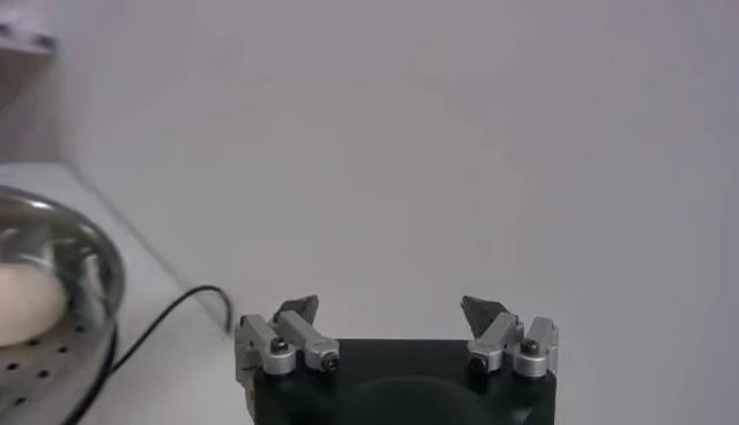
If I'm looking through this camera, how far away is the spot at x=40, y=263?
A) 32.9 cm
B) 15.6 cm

A

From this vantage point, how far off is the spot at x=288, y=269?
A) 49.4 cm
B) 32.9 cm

A

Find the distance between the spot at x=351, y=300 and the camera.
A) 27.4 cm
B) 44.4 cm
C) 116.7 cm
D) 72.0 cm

B

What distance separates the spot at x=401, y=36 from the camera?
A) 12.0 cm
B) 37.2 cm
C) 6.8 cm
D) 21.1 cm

B

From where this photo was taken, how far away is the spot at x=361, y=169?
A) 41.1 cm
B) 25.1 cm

A

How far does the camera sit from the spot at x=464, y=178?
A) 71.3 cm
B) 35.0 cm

B

